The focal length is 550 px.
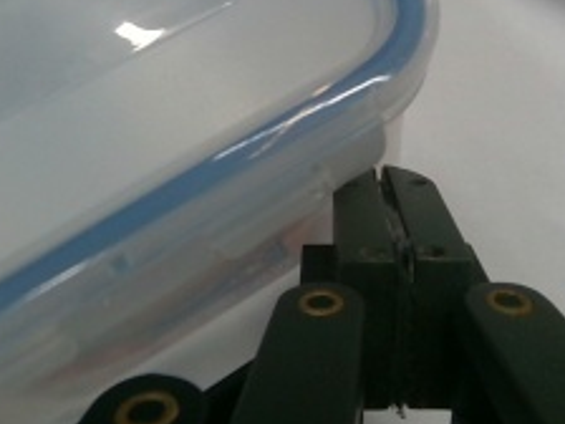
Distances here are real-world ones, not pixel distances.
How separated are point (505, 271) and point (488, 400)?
0.07 metres

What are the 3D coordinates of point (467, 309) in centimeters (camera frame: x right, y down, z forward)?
(2.4, 1.3, 7.0)

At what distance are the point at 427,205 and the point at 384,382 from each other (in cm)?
3.0

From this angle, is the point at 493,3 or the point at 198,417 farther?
the point at 493,3

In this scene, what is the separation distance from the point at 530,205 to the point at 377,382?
0.264 feet

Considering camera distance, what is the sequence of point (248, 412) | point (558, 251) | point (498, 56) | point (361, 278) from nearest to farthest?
1. point (248, 412)
2. point (361, 278)
3. point (558, 251)
4. point (498, 56)

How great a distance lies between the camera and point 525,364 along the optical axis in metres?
0.06

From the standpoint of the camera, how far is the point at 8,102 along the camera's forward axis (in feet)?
0.57

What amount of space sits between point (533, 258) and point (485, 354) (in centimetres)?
7.8

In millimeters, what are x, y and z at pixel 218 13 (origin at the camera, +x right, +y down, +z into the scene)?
(-20, -64, 175)

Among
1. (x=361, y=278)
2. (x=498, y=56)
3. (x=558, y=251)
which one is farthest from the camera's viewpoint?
(x=498, y=56)

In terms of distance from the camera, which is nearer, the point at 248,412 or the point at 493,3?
the point at 248,412

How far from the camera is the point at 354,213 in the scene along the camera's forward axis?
9.3 cm

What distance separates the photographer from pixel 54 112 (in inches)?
6.67

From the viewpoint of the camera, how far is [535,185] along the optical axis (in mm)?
138

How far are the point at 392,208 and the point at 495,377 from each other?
0.132 ft

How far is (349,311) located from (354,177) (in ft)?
0.15

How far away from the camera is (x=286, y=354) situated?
63 millimetres

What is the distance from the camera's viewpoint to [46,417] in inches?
4.72

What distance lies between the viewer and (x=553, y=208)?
135 millimetres

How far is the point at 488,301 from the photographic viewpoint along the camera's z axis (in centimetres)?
7.1

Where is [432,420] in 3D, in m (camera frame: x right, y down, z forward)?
(0.034, 0.047, 0.123)

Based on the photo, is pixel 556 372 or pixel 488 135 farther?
pixel 488 135
